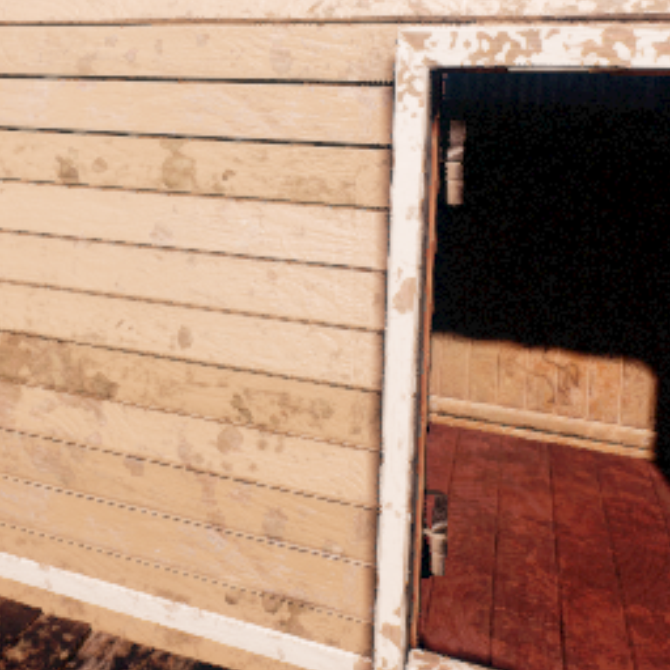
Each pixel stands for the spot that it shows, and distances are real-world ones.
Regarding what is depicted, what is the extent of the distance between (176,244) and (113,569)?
1.40 meters

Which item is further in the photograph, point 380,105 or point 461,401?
point 461,401

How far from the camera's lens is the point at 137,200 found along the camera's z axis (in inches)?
123

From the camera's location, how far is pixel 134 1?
9.44 ft

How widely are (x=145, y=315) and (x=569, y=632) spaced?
2.08m

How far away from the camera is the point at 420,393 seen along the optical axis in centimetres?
320

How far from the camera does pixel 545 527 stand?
4668 millimetres

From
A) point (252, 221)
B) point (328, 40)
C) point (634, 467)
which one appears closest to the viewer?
point (328, 40)

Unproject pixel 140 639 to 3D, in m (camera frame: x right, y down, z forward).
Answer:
(-0.82, 1.19, 3.66)

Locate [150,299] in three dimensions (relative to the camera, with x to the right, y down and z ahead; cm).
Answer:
(-71, -14, 321)

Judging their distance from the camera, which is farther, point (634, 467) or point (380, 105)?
point (634, 467)

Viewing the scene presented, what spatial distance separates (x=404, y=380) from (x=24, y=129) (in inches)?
67.6

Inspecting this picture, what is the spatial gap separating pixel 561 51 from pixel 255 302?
1333 mm

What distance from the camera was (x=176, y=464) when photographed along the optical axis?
3393mm

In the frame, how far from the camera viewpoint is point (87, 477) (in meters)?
3.51

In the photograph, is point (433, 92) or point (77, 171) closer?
point (433, 92)

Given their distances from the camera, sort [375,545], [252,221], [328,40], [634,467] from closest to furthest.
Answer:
[328,40], [252,221], [375,545], [634,467]

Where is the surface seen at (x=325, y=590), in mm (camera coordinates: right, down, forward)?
(-76, 884, 3410)

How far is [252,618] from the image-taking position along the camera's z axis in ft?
11.5

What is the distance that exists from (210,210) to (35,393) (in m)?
1.13

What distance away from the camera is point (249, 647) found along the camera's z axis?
354 cm

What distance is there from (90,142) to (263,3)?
2.86 feet

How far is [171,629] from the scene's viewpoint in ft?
11.9
